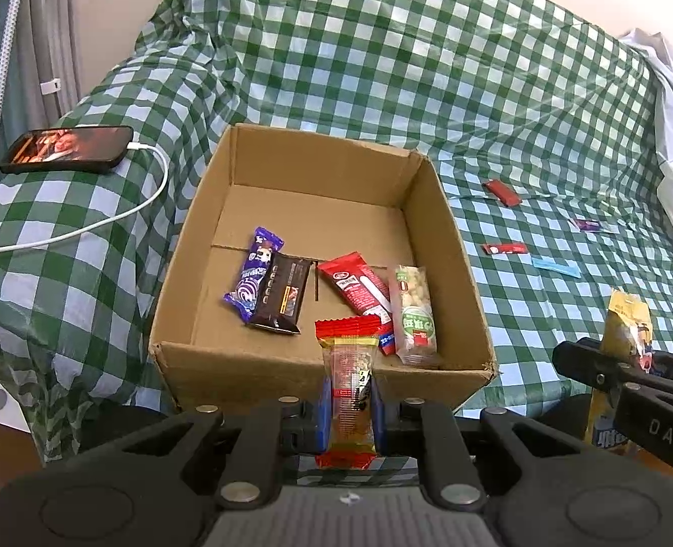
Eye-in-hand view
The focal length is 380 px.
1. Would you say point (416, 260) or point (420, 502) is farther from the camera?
Point (416, 260).
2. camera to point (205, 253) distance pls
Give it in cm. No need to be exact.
About 40 cm.
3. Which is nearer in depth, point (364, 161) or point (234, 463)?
Point (234, 463).
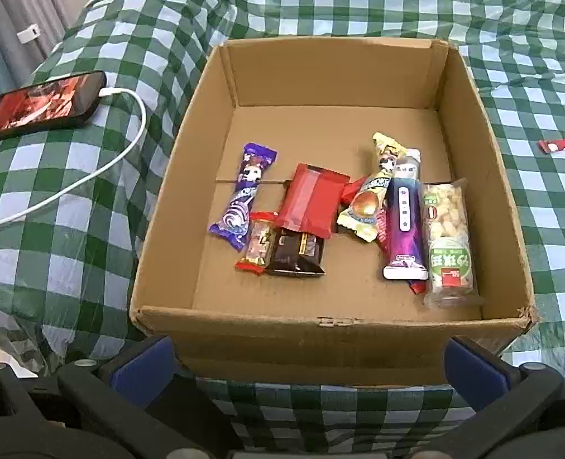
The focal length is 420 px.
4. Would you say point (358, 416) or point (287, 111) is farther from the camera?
Point (287, 111).
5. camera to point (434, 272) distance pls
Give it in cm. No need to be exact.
About 33 cm.
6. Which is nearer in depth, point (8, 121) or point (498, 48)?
Point (8, 121).
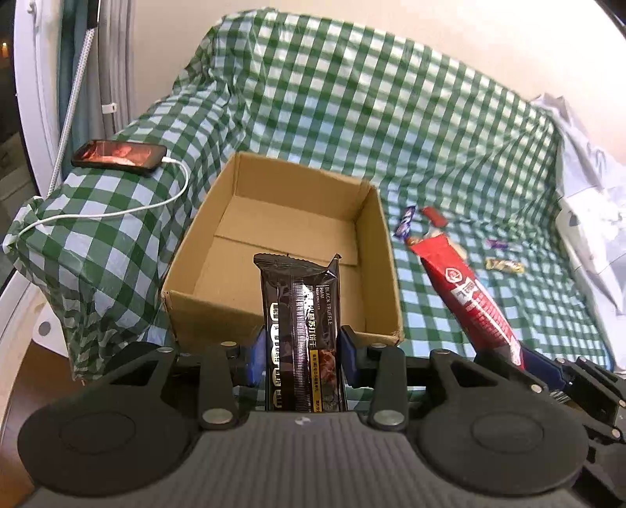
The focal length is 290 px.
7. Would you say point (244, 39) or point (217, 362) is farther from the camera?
Point (244, 39).
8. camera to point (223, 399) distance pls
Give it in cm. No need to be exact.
About 6 cm.
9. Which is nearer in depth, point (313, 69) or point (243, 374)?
Point (243, 374).
